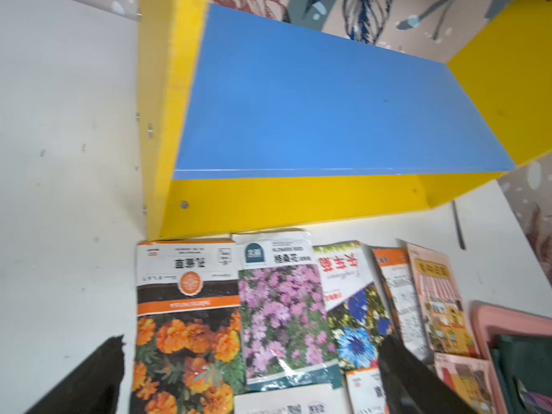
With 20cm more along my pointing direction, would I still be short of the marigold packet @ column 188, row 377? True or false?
False
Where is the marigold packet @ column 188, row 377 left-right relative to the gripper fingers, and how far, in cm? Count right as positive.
-5.9
